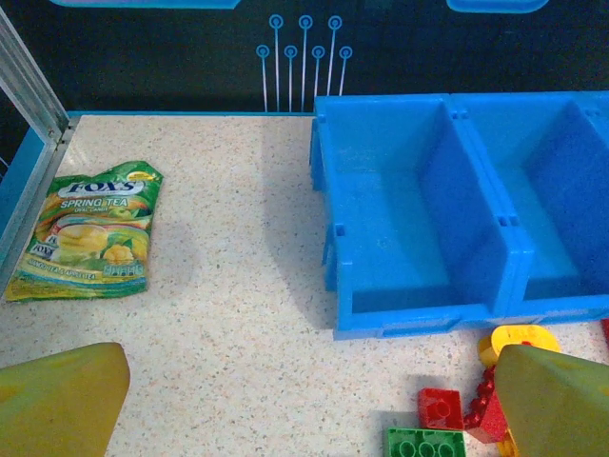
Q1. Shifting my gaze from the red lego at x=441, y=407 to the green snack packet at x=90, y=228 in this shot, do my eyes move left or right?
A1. Left.

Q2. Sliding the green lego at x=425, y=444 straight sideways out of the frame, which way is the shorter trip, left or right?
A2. Right.

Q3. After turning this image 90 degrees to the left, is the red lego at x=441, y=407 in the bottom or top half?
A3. Top.

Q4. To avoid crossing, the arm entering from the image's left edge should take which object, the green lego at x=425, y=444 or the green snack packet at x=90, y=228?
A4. The green snack packet.

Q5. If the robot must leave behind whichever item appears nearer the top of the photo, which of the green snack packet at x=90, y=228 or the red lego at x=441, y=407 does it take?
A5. The red lego.

